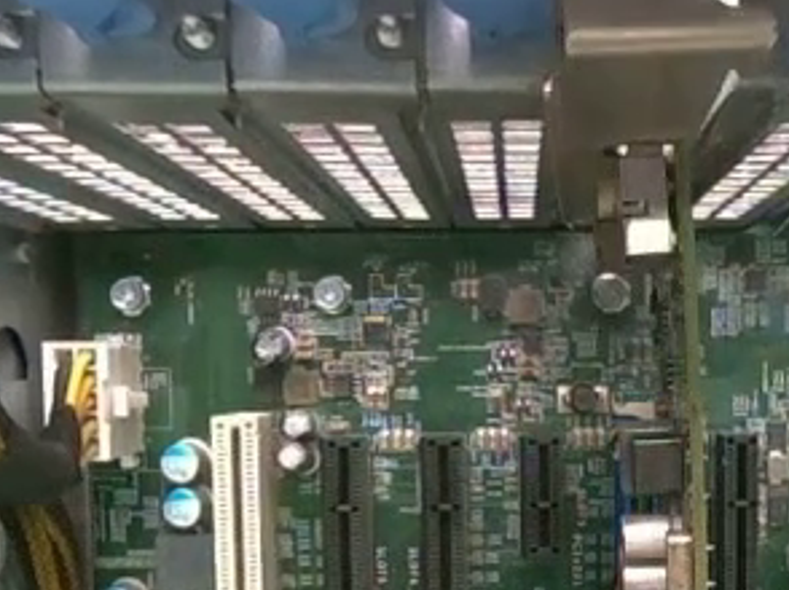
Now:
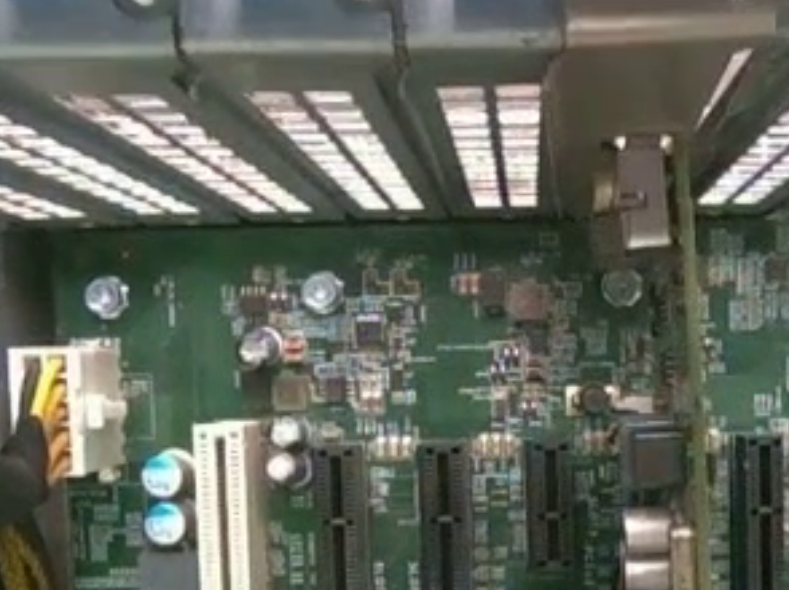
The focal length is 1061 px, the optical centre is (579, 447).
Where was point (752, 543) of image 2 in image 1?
[729, 533]
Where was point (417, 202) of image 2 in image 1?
[423, 213]
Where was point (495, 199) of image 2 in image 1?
[495, 212]
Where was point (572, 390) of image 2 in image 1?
[564, 389]
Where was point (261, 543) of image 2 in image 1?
[271, 527]
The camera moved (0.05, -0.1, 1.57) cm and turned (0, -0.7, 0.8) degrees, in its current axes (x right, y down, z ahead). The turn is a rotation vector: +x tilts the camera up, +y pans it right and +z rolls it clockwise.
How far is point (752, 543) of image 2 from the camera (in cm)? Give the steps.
In image 1: (729, 533)
Lens distortion: small
Without the rotation = (729, 533) rotated by (0, 0.7, -0.8) degrees = (743, 531)
Parallax in y = 531 - 543 = -12 px
Pixels from centre = 531 - 447 = 84 px
Depth = (focal length * move down - pixels from centre * move ahead) / parallax = (1061 * (-0.1) - 84 * 1.57) / (-12) = (-106.1 - 131.88) / (-12) = -237.98 / (-12) = 19.8 cm
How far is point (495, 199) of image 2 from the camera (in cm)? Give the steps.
In image 1: (495, 212)
Lens distortion: small
Without the rotation = (495, 212) rotated by (0, 0.7, -0.8) degrees = (505, 213)
Parallax in y = 213 - 199 = 14 px
Pixels from centre = 213 - 447 = -234 px
Depth = (focal length * move down - pixels from centre * move ahead) / parallax = (1061 * (-0.1) - (-234) * 1.57) / 14 = (-106.1 - (-367.38)) / 14 = 261.28 / 14 = 18.7 cm
